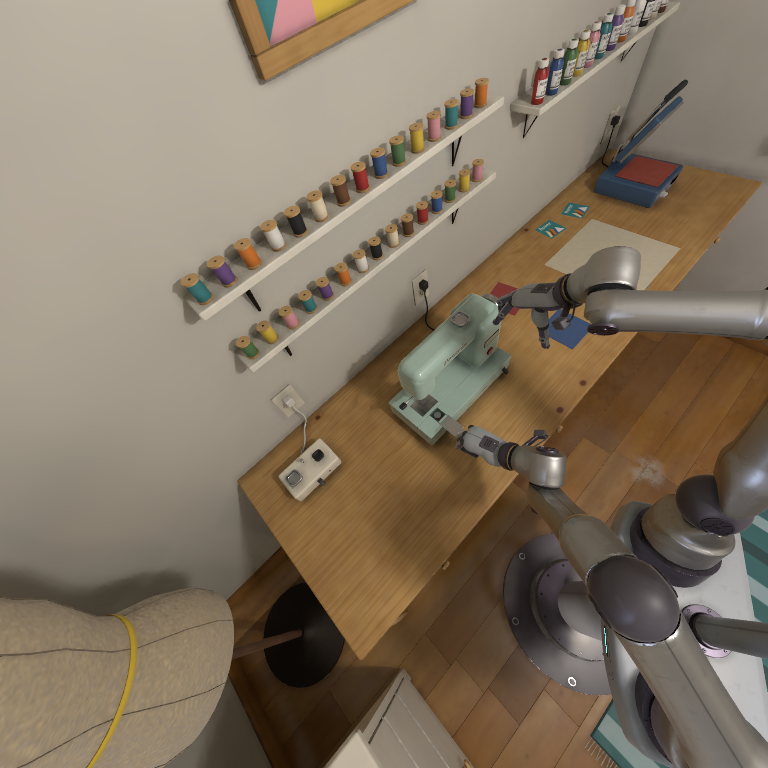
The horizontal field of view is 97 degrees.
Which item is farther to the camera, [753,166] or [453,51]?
[753,166]

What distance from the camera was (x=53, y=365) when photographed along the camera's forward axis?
0.569m

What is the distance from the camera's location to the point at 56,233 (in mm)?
482

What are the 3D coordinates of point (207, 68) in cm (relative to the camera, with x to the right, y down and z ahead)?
(-26.0, -46.4, 49.4)

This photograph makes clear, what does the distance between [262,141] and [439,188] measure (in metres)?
0.554

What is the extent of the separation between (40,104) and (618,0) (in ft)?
5.208

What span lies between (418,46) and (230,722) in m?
2.104

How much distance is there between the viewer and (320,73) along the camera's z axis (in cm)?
59.9

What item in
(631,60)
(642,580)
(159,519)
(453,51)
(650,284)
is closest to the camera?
(642,580)

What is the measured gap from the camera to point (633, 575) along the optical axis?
1.380 feet

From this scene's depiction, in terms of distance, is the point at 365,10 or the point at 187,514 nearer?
the point at 365,10

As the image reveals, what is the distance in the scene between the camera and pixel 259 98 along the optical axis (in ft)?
1.830

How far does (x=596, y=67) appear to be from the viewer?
100.6 cm

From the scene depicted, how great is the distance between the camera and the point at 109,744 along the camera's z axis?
0.566m

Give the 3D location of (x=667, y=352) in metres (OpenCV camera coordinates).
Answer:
(1.590, -0.177, 1.883)

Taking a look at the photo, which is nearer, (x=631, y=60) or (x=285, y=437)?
(x=285, y=437)

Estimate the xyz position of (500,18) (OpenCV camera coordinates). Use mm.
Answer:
(276, -865, 795)

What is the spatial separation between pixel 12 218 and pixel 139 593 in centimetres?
112.5

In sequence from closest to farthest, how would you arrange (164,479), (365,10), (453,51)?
(365,10), (453,51), (164,479)

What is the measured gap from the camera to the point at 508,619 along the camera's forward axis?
136.8 centimetres

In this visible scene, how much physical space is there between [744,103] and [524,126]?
969mm

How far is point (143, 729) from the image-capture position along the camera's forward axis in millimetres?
611

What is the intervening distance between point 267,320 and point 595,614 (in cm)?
120.6
